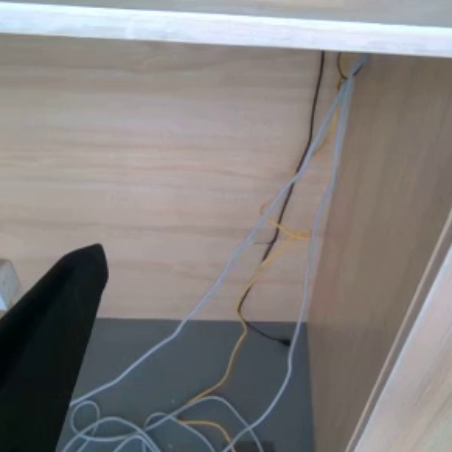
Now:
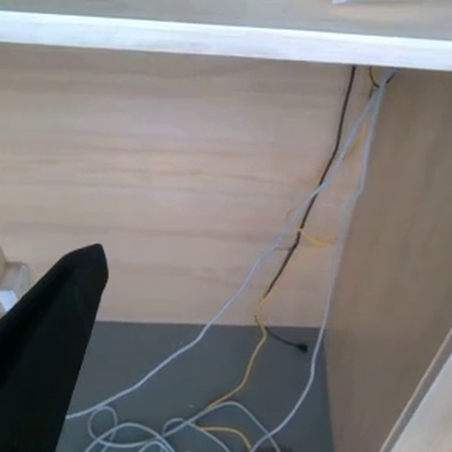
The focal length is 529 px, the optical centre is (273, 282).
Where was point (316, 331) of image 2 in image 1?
[294, 325]
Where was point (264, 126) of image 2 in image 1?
[238, 120]
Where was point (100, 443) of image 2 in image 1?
[81, 437]
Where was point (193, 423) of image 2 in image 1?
[174, 417]
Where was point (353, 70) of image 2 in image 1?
[323, 63]
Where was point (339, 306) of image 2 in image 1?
[319, 300]
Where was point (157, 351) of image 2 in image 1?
[141, 347]
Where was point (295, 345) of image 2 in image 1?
[279, 340]
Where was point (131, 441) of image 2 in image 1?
[112, 435]
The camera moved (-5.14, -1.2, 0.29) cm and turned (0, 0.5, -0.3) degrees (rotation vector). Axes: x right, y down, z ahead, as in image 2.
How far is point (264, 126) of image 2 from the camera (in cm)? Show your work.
Same point in image 1: (238, 120)
Lens distortion: small
Corrected for the turn = (238, 120) rotated by (0, -0.5, 0.3) degrees = (234, 120)
Disparity in x = 234 - 264 = -30 px
Pixels from centre = 234 - 273 = -39 px
Depth = (focal length * move right - pixels from centre * move ahead) / disparity = (529 * (-5.14) - (-39) * 0.29) / (-30) = (-2719.06 - (-11.31)) / (-30) = -2707.75 / (-30) = 90.3 cm
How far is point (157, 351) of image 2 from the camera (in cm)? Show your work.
Same point in image 1: (141, 347)
Lens distortion: small
Corrected for the turn = (141, 347) rotated by (0, -0.5, 0.3) degrees = (136, 346)
Disparity in x = 136 - 157 = -21 px
Pixels from centre = 136 - 273 = -137 px
Depth = (focal length * move right - pixels from centre * move ahead) / disparity = (529 * (-5.14) - (-137) * 0.29) / (-21) = (-2719.06 - (-39.73)) / (-21) = -2679.33 / (-21) = 127.6 cm
